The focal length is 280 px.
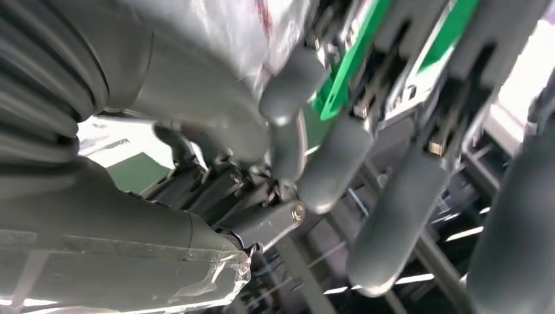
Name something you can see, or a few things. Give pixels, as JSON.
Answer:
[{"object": "parcel", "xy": [249, 27]}]

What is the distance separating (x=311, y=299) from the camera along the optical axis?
2.407 m

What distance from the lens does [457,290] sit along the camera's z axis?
2450 millimetres
